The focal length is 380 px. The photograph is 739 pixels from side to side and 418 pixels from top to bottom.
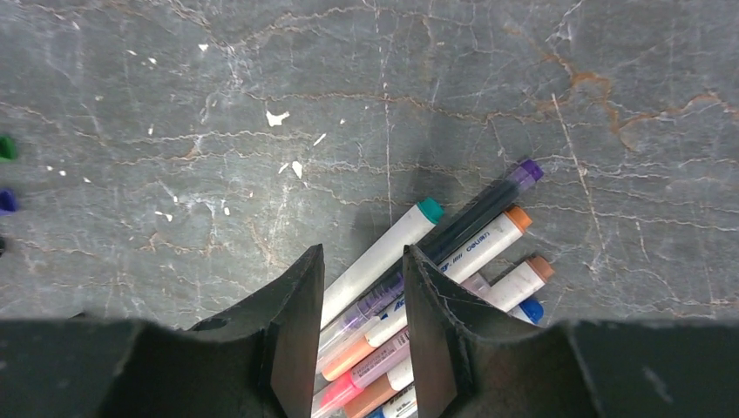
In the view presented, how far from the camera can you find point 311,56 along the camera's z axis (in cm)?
16.7

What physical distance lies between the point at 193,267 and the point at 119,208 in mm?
48

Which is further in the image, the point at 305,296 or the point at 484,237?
the point at 484,237

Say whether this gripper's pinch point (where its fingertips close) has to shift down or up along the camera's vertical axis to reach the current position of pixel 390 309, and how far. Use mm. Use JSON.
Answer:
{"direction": "down", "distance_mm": 30}

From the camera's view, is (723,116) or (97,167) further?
(97,167)

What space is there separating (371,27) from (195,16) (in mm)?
80

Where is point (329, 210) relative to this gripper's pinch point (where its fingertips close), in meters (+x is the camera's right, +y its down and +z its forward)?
(-0.016, -0.017, 0.029)

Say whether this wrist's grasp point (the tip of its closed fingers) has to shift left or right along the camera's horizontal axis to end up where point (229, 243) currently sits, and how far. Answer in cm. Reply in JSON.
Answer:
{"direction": "left", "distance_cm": 6.7}

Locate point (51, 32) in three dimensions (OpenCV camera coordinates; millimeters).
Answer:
(-151, -85, 178)

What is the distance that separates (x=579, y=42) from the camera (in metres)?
0.154

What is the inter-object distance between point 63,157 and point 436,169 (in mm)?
187

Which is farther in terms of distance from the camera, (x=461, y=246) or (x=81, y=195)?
(x=81, y=195)

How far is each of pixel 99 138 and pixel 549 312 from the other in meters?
0.234

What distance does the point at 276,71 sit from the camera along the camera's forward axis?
17.0cm

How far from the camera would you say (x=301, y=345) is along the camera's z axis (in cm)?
9.1

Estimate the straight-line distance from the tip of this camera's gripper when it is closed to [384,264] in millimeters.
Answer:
26

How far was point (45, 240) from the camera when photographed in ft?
0.658

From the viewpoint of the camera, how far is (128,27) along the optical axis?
0.570ft

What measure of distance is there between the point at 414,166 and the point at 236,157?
8.4 cm

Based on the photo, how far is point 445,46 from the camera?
0.160 m

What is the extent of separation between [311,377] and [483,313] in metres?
0.054

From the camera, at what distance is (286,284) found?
10.1cm

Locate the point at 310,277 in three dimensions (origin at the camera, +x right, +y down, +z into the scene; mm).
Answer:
(-16, 19, 109)

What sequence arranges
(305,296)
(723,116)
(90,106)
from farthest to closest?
1. (90,106)
2. (723,116)
3. (305,296)

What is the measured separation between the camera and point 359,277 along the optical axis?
17.5cm

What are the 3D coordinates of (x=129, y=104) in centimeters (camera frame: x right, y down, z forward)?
(-11.5, -5.1, 18.1)

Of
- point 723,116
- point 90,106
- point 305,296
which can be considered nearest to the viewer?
point 305,296
